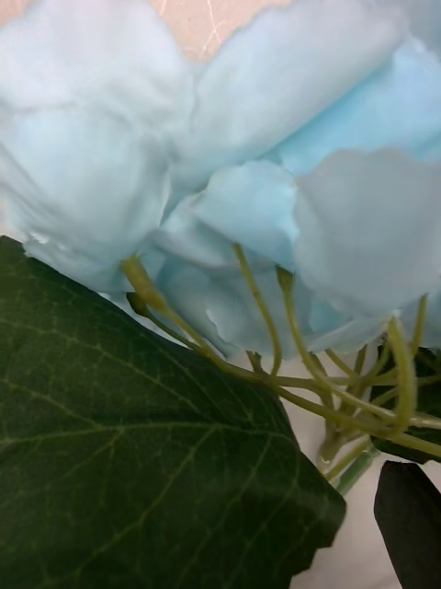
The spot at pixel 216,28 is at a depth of 11.7 cm.
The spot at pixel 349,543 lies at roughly 15.2 cm from the camera.
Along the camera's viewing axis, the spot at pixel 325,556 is 15.3 cm out.
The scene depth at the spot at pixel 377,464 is 14.4 cm.
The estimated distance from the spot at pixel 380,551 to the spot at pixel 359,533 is 1.4 cm.
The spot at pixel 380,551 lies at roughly 15.4 cm from the camera.
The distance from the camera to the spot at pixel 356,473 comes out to 14.3 cm.
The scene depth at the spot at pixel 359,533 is 15.2 cm.
